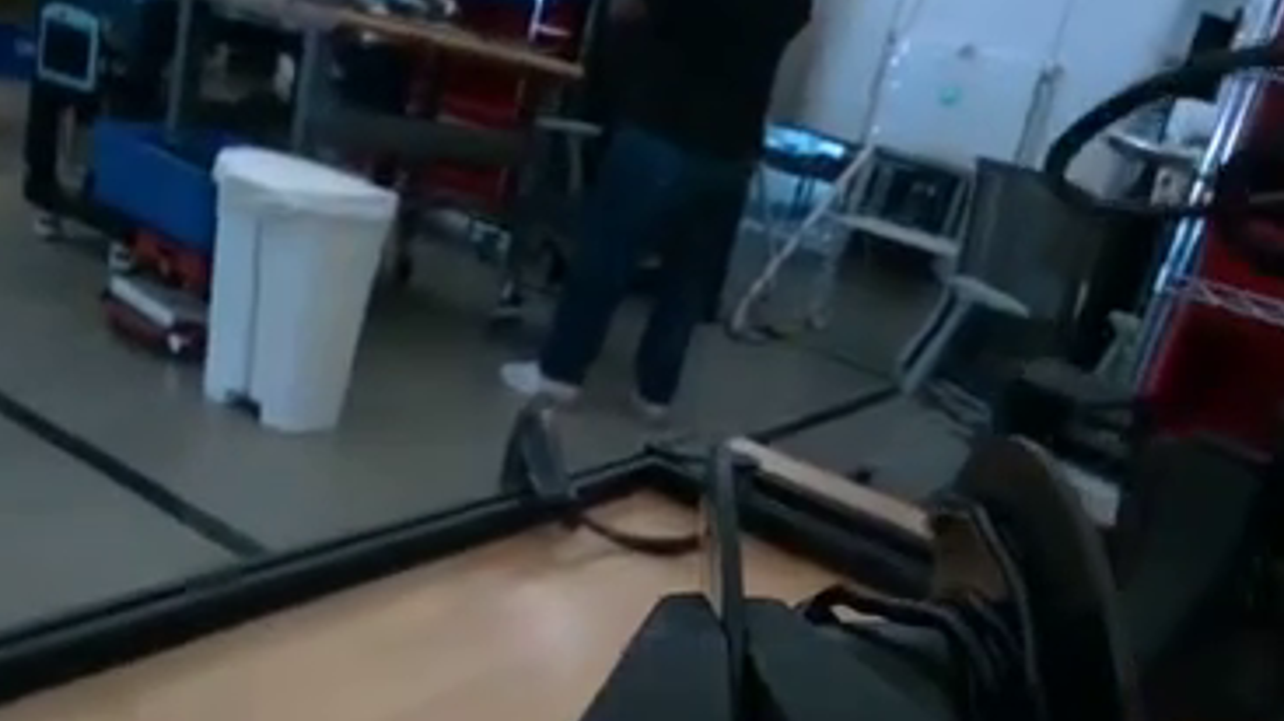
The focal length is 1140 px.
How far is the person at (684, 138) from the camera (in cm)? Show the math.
True span ≈ 44.1 cm
Endpoints: (611, 114), (754, 161)
Span in pixels = sqrt((754 - 611)^2 + (161 - 114)^2) = 151 px
Depth = focal length * true span / span in pixels = 1140 * 44.1 / 151 = 332.9 cm
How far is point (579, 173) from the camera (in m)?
3.839
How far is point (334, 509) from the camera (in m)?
2.446
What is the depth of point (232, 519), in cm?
227.6
